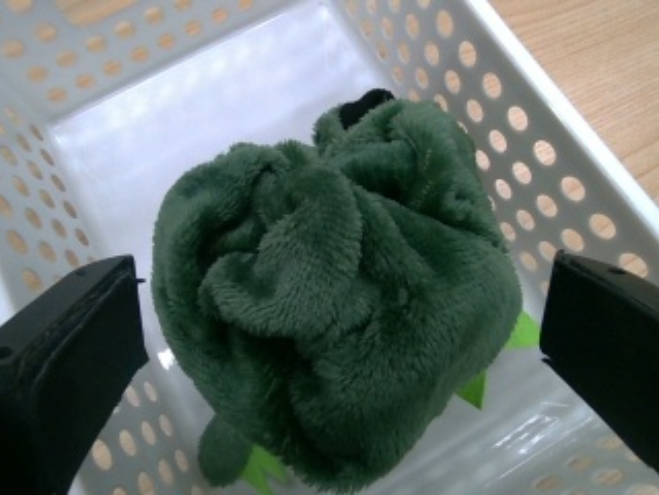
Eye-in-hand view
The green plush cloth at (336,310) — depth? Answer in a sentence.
Relative to the camera, the green plush cloth at (336,310) sits at a depth of 10.3 centimeters.
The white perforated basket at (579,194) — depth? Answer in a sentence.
Relative to the camera, the white perforated basket at (579,194) sits at a depth of 14.2 centimeters.
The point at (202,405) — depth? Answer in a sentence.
Relative to the camera, the point at (202,405) sits at a depth of 18.1 centimeters.
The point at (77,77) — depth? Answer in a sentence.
Relative to the camera, the point at (77,77) sits at a depth of 19.3 centimeters.
